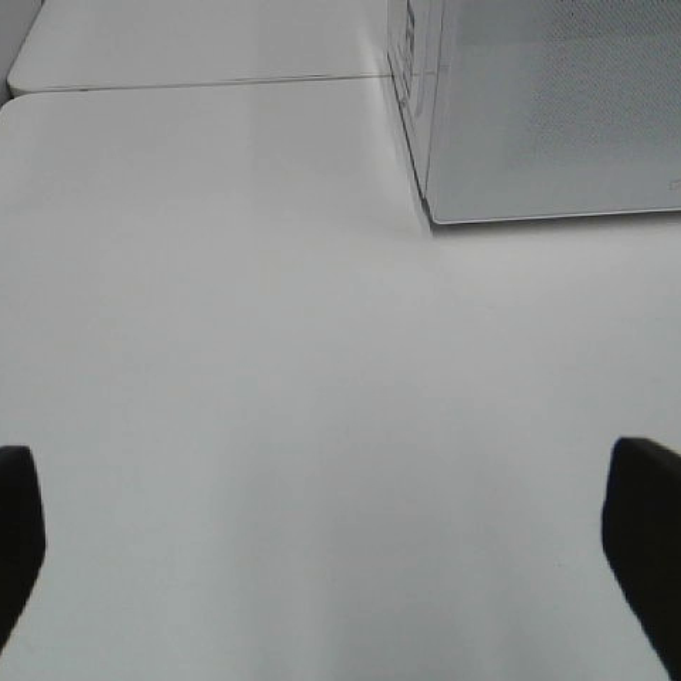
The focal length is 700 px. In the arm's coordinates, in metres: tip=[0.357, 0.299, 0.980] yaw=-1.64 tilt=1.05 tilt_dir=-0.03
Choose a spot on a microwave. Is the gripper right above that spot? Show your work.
Microwave: pixel (596, 115)
Going straight down, the gripper lands: below the picture
Gap right in the picture ≈ 0.167 m
Gap up in the picture ≈ 0.328 m
Picture right, in the arm's axes = (cos(yaw), sin(yaw)) = (cos(-1.64), sin(-1.64)) = (-0.069, -0.998)
Picture up, in the arm's axes = (-sin(yaw), cos(yaw)) = (0.998, -0.069)
Move = gap right × picture right + gap up × picture up = 0.167 × (-0.069, -0.998) + 0.328 × (0.998, -0.069) = (0.316, -0.189) m
Target = tip + move = (0.357, 0.299) + (0.316, -0.189) = (0.673, 0.110) m
Distance to move = √(0.316² + (-0.189)²) = 0.368 m
Lined up (within 0.02 m)? 0.368 ≥ 0.02, so no
